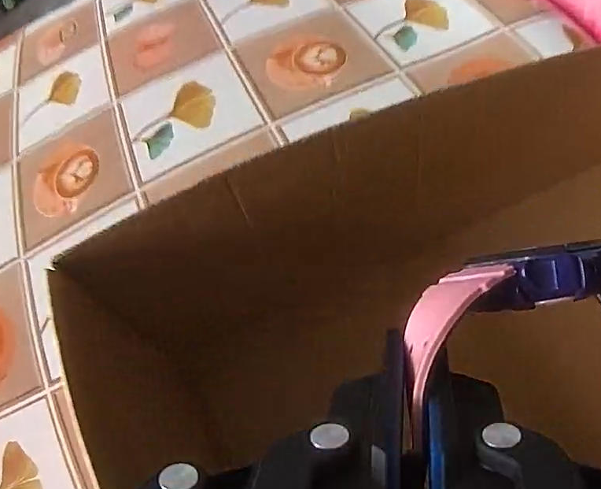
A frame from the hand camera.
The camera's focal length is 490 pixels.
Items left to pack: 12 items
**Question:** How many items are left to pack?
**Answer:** There are 12 items left to pack.

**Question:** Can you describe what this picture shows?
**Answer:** A black gripper holds a curved pink strap attached to a dark blue piece over an open cardboard box, which sits on a checked tablecloth printed with leaves and coffee cups.

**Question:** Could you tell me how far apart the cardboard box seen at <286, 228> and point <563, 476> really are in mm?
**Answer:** around 147 mm

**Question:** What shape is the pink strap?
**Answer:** It is a long, thin strip bent into a curve.

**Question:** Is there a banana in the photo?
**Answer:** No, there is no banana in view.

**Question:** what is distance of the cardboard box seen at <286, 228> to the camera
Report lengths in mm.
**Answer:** around 194 mm

